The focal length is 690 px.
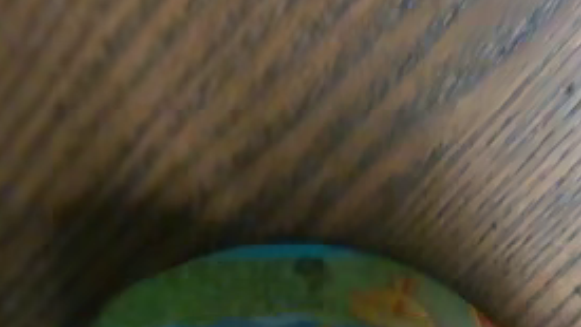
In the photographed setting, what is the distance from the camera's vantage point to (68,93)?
8.9cm

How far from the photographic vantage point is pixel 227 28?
0.09 metres

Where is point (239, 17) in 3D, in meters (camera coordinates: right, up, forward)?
(-0.006, 0.017, 0.085)

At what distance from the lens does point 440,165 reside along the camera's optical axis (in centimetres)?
8.7

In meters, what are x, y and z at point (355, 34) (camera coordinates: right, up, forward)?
(0.008, 0.015, 0.084)

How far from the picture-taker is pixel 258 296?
75mm

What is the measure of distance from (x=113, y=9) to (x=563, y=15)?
5.4 cm

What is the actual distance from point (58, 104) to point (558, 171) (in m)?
0.06

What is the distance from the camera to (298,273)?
8.1 cm

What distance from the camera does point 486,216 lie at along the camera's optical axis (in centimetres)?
8.9

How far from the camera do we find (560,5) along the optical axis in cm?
8.1

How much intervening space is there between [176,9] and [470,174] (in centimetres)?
4.2

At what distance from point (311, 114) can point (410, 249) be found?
22mm

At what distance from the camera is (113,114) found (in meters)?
0.09

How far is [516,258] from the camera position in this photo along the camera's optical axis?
0.295 feet

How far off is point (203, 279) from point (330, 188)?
2.0cm

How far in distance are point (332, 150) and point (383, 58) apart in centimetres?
1.3

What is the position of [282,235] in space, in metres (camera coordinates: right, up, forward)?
(-0.001, -0.010, 0.091)
